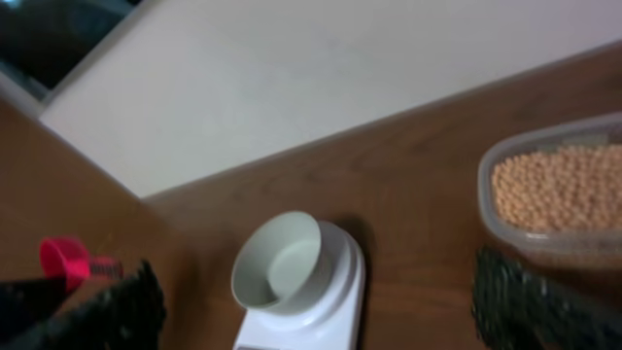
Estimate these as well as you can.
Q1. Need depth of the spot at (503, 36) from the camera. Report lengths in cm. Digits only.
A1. 44.5

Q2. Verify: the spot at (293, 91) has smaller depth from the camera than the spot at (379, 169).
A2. No

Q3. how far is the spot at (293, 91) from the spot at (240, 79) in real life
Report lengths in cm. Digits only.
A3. 10.4

